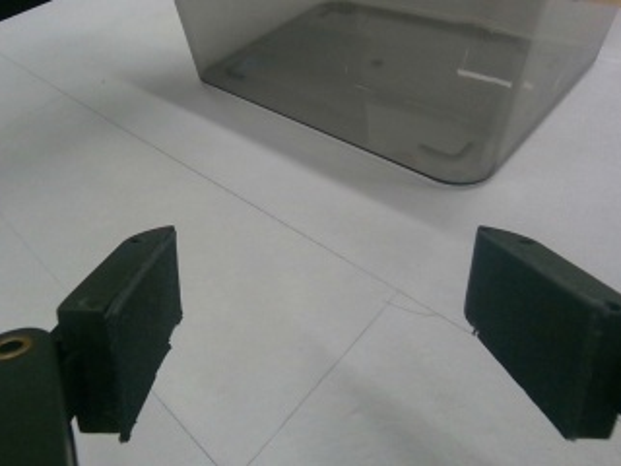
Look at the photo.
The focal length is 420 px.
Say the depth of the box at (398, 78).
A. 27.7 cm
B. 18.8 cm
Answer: B
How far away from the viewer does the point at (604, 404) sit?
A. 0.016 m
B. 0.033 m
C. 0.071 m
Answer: C
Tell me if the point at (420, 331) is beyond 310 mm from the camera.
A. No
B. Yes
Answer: A
